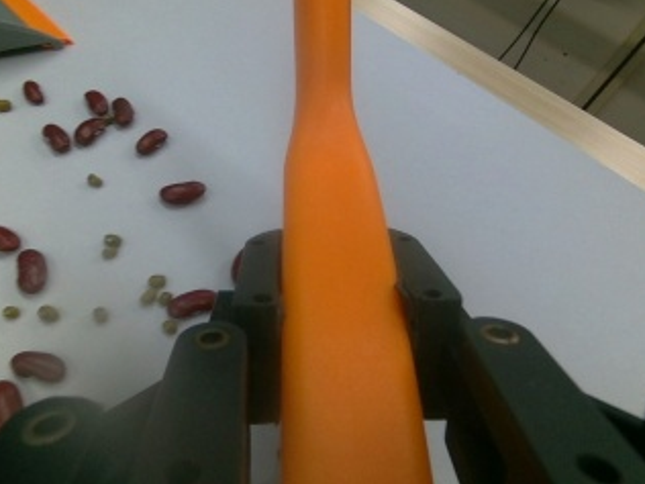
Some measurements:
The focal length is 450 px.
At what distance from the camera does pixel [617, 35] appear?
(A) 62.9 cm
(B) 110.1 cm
B
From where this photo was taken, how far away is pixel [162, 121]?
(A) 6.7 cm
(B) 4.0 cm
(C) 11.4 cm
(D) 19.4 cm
D
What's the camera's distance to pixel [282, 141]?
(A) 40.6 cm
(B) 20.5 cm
B
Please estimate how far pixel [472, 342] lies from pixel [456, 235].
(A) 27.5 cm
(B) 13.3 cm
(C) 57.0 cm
B
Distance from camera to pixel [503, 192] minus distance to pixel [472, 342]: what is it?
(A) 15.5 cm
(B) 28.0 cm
A
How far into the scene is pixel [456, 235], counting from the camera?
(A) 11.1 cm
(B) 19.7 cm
B
